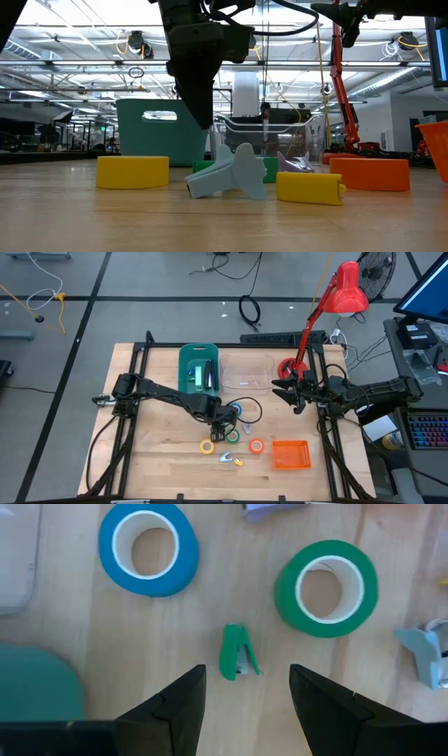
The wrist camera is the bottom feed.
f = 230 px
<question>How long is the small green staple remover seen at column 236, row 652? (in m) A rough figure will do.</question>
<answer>0.04 metres</answer>
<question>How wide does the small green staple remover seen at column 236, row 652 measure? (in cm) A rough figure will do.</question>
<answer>2 centimetres</answer>
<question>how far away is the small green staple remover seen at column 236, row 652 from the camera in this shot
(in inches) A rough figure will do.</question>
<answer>6 inches</answer>
